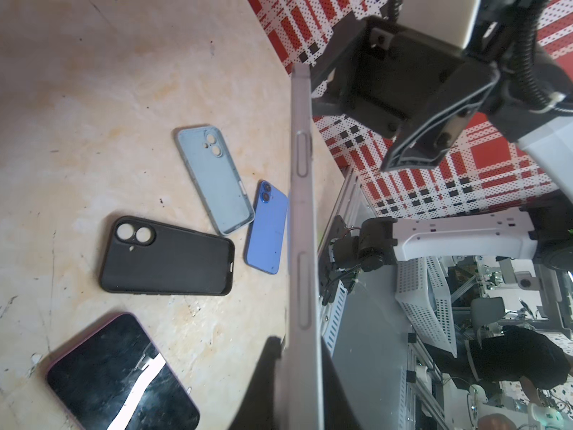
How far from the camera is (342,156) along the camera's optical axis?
0.739 metres

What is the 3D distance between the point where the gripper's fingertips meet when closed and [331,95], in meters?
0.182

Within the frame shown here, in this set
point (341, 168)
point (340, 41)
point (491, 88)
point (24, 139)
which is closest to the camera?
point (491, 88)

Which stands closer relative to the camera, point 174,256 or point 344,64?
point 344,64

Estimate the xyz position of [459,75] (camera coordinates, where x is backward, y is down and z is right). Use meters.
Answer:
(-0.138, -0.077, 0.102)

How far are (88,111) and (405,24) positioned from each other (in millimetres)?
311

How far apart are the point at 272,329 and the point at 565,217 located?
1.468 ft

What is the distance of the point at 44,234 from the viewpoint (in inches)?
8.68

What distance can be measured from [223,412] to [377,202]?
674 mm

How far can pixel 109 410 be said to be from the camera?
22.1cm

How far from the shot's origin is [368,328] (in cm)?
60.2

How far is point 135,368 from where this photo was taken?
0.240m

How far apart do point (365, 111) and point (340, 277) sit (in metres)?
0.370

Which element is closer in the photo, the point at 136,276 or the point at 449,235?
the point at 136,276

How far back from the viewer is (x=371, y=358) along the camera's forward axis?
58.2 centimetres

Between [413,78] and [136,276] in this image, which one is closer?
[413,78]

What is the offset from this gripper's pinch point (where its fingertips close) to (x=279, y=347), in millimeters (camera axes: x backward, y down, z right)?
(2, -3, -5)

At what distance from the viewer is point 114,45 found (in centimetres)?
29.8

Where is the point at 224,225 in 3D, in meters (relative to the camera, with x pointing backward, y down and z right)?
(-0.358, 0.014, -0.090)

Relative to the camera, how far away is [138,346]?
0.245 metres

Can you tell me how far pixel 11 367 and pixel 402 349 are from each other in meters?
0.822

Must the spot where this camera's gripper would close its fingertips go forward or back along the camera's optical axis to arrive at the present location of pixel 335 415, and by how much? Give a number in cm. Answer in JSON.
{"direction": "back", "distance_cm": 3.6}

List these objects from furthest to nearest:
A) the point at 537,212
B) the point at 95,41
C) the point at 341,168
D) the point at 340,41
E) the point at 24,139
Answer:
1. the point at 341,168
2. the point at 537,212
3. the point at 95,41
4. the point at 24,139
5. the point at 340,41

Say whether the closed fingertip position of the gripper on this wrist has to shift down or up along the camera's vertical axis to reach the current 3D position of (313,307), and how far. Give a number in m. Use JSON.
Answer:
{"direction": "up", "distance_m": 0.029}

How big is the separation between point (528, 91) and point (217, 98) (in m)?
0.388

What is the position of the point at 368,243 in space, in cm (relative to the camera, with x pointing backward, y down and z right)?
(-45.3, 5.0, 15.6)

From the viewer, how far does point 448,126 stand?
16.0 centimetres
